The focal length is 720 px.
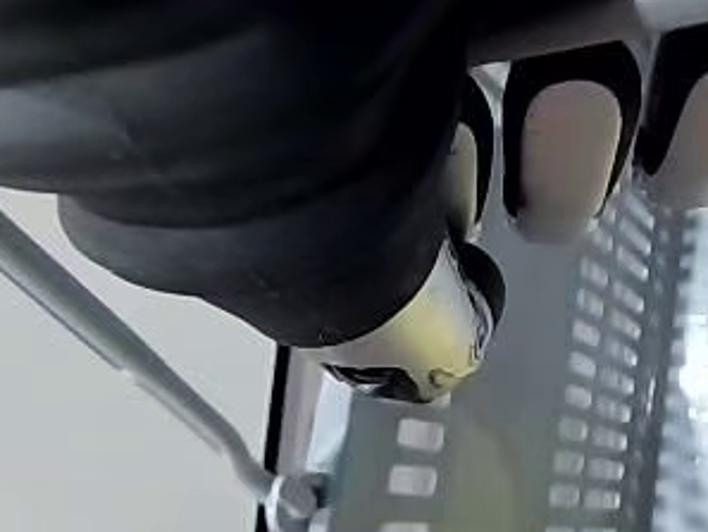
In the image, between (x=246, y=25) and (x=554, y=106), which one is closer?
(x=246, y=25)

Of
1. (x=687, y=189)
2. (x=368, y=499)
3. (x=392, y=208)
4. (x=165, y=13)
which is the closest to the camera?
(x=165, y=13)

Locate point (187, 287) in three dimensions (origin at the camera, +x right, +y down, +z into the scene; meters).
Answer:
(-0.017, 0.002, 0.075)

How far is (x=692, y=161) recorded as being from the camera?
0.094 metres

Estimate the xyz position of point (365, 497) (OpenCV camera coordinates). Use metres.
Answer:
(0.004, 0.068, 0.209)

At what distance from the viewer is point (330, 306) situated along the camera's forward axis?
0.081 metres

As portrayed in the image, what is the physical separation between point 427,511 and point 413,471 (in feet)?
0.051

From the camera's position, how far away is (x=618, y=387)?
0.956ft

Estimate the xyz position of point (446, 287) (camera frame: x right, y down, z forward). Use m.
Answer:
(0.012, 0.003, 0.093)

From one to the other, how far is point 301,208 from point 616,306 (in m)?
0.255

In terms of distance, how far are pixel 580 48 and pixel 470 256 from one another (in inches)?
1.44

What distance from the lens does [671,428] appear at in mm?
296

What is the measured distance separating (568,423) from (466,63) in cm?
22.9

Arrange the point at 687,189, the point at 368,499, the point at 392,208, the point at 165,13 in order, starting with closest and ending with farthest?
1. the point at 165,13
2. the point at 392,208
3. the point at 687,189
4. the point at 368,499

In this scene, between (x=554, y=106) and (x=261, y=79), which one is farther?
(x=554, y=106)

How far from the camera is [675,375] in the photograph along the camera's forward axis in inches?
11.76

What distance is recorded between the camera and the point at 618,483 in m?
0.288

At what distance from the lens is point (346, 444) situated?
207 millimetres

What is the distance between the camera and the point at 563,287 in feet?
0.906

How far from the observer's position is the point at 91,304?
0.511 feet

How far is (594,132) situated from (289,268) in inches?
1.72

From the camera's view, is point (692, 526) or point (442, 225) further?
point (692, 526)

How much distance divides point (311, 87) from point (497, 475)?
0.217 m
